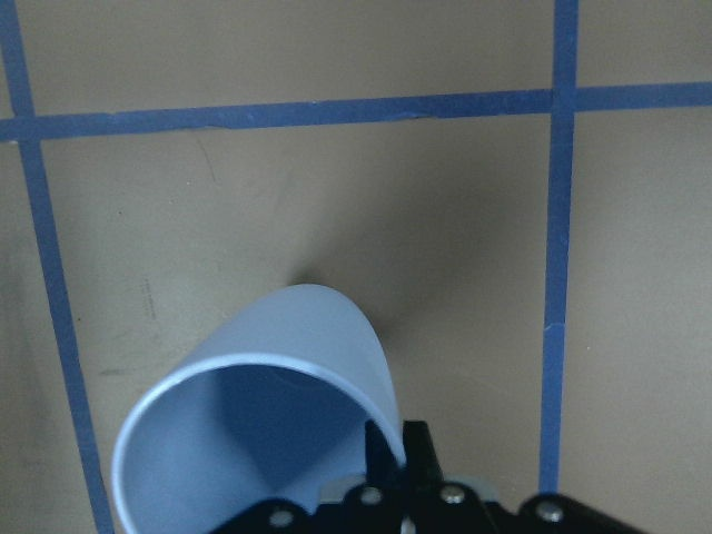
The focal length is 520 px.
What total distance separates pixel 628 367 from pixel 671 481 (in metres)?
0.070

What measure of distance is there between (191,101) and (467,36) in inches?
4.72

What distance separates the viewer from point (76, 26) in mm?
217

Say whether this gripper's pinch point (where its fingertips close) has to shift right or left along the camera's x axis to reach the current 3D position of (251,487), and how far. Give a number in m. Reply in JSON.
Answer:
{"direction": "left", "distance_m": 0.049}

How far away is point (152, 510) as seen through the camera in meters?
0.147

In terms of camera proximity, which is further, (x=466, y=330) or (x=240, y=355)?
(x=466, y=330)

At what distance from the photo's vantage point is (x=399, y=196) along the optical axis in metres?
0.231

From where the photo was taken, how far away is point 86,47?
0.219 meters

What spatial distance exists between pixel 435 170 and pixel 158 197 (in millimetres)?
125

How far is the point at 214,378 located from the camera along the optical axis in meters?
0.196

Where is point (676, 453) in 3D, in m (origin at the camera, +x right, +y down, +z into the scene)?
(0.161, 0.094, 0.259)

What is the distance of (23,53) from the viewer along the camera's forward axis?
0.724 feet

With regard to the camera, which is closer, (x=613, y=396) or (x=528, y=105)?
(x=528, y=105)

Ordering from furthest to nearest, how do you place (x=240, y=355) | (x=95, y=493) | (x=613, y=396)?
(x=95, y=493) > (x=613, y=396) > (x=240, y=355)

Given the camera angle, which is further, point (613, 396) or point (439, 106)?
point (613, 396)

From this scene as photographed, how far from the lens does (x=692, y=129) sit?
0.220 meters

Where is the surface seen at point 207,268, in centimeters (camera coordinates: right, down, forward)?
(-7.1, 0.1, 24.2)

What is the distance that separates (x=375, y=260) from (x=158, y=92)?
120mm

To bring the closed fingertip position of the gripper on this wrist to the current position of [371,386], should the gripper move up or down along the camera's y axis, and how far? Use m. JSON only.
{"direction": "up", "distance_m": 0.026}

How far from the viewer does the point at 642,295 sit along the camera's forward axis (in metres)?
0.239

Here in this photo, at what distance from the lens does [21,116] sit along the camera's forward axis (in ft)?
0.745

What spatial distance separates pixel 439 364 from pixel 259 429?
93mm

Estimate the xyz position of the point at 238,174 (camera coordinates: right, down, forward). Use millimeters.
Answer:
(-53, -41, 231)

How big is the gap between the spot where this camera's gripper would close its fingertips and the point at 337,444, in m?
0.045

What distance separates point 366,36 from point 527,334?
15.2cm

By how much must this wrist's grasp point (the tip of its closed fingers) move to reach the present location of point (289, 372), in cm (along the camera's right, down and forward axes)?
(-4.3, -0.9, 7.7)

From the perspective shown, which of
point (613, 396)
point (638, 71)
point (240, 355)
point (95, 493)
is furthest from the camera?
point (95, 493)
